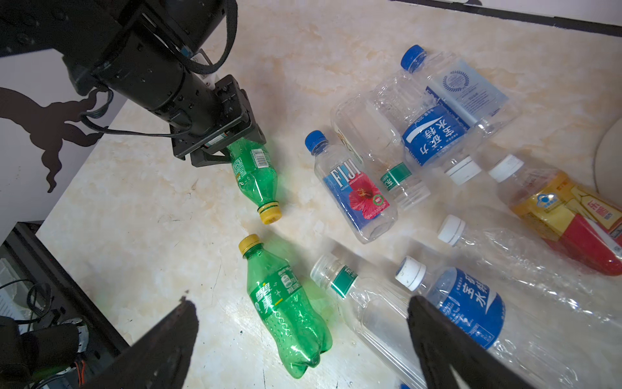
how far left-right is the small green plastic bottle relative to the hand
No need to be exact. 60 mm to the left
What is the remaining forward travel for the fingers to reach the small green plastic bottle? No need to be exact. about 216 mm
